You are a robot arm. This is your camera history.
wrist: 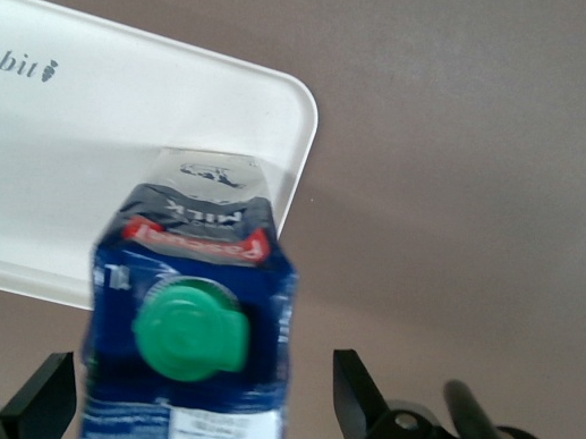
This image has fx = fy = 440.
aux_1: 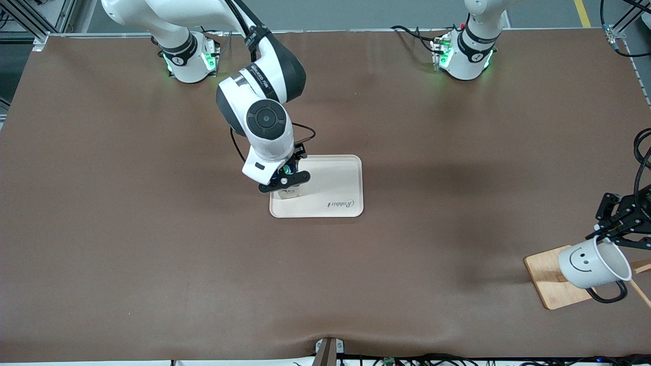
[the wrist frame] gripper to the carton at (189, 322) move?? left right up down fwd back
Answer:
Left: 0.3 centimetres / up: 2.3 centimetres / back: 2.1 centimetres.
